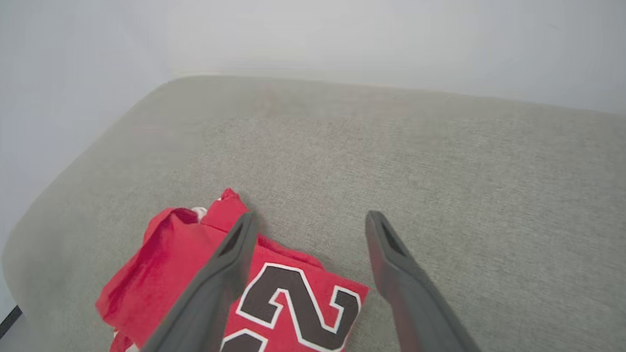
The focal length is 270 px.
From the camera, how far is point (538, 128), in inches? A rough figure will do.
11 in
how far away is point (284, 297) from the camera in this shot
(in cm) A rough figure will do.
18 cm
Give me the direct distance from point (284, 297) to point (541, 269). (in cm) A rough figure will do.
19 cm
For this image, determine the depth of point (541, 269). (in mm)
194 mm
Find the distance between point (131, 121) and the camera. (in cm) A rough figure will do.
55 cm
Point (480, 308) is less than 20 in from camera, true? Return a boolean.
True
